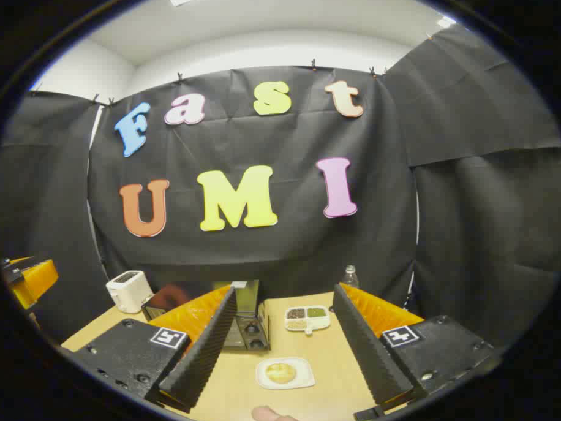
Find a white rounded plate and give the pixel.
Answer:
(303, 381)

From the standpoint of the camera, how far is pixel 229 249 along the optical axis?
88.6cm

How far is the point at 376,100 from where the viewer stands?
0.887 m

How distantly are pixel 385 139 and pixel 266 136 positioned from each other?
0.640 m

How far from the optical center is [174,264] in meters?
0.873

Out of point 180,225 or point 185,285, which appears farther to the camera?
point 180,225

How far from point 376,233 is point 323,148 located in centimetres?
54.4

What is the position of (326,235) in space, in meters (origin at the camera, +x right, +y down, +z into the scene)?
(0.212, 0.132, 0.890)

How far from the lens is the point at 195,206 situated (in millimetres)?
894

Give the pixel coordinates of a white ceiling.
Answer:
(266, 24)

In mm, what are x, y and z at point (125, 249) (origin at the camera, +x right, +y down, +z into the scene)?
(-908, 255, 864)

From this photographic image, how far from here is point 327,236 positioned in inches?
35.05

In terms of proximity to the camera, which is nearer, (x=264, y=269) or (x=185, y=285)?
(x=185, y=285)

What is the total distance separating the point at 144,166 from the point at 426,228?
153.7 centimetres

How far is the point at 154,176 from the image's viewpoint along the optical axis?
2.873ft

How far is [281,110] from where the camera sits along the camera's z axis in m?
0.913

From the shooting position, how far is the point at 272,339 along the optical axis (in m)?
0.520

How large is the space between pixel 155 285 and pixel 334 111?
4.801 ft
